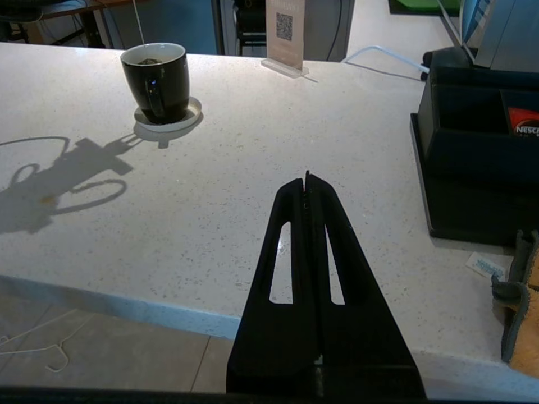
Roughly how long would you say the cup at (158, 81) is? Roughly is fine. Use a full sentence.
The real-world length of the cup at (158, 81) comes to approximately 12 centimeters.
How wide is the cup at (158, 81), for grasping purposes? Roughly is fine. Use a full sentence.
The real width of the cup at (158, 81) is roughly 8 centimeters.
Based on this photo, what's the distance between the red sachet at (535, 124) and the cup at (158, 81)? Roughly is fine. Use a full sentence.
Measured point to point, the red sachet at (535, 124) and the cup at (158, 81) are 48 centimeters apart.
